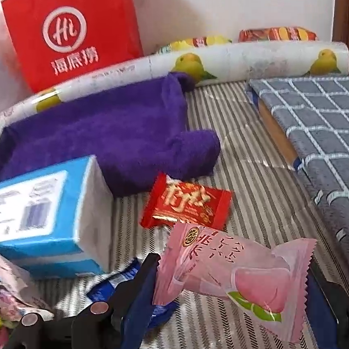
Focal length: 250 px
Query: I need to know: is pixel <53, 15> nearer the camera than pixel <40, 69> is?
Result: Yes.
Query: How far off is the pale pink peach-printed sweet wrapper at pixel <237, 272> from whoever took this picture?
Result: 3.8in.
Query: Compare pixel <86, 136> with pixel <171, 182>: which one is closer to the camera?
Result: Pixel <171, 182>.
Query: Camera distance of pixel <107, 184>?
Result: 9.6in.
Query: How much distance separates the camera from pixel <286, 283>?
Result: 3.4in.
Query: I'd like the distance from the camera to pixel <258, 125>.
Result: 12.1in.
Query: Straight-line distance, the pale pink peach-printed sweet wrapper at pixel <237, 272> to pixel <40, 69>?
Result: 19.4in.
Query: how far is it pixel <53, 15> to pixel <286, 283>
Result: 19.1in.
